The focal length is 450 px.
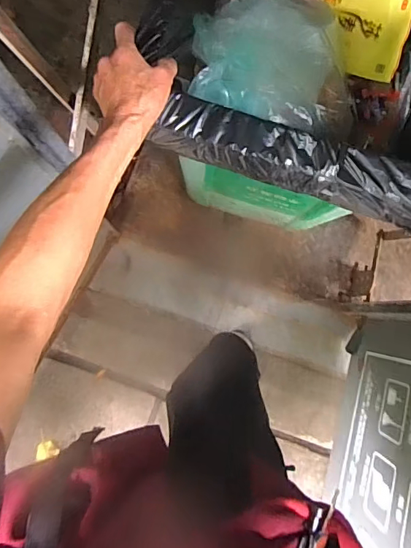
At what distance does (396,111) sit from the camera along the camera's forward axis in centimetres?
72.9

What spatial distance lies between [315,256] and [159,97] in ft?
2.652

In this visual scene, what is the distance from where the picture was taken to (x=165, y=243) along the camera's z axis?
3.998ft

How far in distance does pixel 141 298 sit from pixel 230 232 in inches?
11.40

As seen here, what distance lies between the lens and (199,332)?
123.0cm

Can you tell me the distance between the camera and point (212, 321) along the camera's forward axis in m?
1.224

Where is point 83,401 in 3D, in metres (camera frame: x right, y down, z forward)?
(-0.305, 0.307, 1.255)

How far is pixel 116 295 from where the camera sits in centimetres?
121.9

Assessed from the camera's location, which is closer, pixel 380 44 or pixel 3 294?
pixel 3 294

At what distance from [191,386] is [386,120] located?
1.879ft

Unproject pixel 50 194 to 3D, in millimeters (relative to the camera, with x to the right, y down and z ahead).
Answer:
(-135, -72, 399)

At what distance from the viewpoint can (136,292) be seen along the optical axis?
4.026 ft

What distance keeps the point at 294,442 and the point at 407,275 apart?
1.745 feet

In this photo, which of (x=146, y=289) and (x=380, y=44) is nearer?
(x=380, y=44)

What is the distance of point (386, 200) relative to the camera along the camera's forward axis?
1.644 ft

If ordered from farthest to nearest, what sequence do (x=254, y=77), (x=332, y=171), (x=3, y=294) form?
1. (x=254, y=77)
2. (x=332, y=171)
3. (x=3, y=294)

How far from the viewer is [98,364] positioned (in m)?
1.252

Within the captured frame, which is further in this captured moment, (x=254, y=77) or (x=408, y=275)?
(x=408, y=275)

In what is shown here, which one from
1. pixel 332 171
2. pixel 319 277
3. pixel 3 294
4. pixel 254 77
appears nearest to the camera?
pixel 3 294

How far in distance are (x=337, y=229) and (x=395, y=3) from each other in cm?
61.5

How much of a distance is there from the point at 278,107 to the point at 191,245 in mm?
623

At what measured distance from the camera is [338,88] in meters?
0.672

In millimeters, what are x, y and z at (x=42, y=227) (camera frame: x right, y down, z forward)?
(-134, -41, 381)
